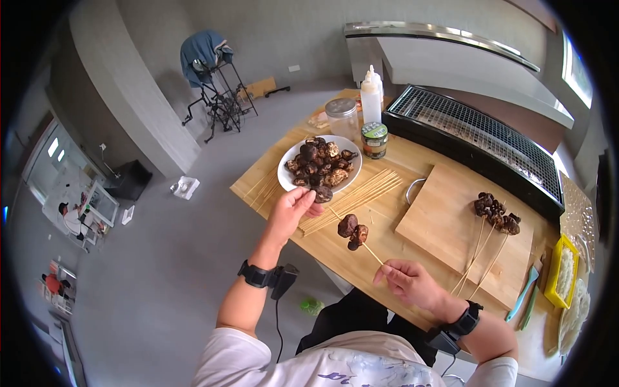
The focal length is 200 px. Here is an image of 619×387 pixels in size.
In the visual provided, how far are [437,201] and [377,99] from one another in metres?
0.276

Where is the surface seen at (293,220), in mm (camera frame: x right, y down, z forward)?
(-25, 35, 308)

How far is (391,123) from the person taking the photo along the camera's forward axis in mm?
472

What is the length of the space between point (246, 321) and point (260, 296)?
5.5 centimetres

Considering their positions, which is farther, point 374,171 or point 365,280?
point 374,171

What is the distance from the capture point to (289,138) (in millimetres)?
598

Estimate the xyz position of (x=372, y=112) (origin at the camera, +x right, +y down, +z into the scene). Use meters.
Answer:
(0.157, -0.212, 0.444)

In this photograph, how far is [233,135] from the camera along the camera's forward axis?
2.169 meters

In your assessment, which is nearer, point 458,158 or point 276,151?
point 458,158

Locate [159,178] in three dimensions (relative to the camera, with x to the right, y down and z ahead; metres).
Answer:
(-1.846, -0.235, 1.921)

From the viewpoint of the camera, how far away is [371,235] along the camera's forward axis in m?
0.357

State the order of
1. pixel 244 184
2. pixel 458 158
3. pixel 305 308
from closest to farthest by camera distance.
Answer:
pixel 458 158 < pixel 244 184 < pixel 305 308

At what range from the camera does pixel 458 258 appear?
0.268 m

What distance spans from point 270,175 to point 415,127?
40.2 cm

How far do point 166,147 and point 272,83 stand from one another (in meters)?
1.721

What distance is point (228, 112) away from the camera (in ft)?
7.562

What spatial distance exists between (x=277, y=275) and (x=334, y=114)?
39.3 centimetres

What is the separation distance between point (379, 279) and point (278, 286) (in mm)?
170

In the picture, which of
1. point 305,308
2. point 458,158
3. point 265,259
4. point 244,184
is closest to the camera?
point 265,259

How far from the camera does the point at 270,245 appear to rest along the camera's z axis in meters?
0.297

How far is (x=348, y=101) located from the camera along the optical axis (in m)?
0.468

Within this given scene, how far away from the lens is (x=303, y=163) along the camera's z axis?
1.562ft
